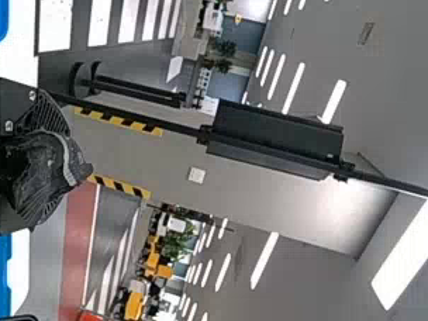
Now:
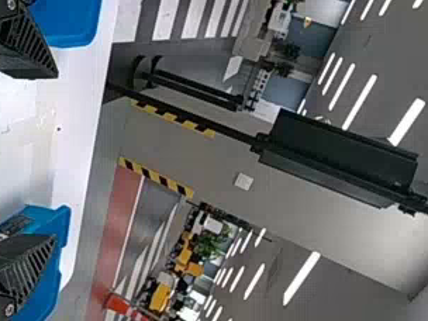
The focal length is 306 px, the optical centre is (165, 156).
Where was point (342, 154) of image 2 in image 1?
[280, 135]
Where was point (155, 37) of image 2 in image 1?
[91, 43]
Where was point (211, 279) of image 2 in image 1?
[183, 278]
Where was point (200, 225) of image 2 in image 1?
[164, 227]
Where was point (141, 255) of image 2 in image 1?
[108, 267]
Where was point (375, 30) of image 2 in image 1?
[297, 22]
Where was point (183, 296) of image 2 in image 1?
[157, 300]
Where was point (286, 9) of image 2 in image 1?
[217, 8]
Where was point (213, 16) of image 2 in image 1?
[147, 19]
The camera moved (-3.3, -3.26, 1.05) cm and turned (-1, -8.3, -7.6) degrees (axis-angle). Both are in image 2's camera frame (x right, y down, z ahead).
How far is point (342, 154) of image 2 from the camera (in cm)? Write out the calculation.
In image 1: (280, 135)
Lens distortion: small
Without the rotation = (280, 135) rotated by (1, 8.3, 7.6) degrees = (336, 148)
Shift in x = 336 − 342 = -6 px, too small to triangulate
Estimated depth ≈ 155.6 cm
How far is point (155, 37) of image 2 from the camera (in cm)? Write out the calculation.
In image 1: (91, 43)
Lens distortion: small
Without the rotation = (91, 43) rotated by (1, 8.3, 7.6) degrees = (152, 33)
Shift in y = 33 − 37 = -4 px, too small to triangulate
Estimated depth ≈ 262.0 cm
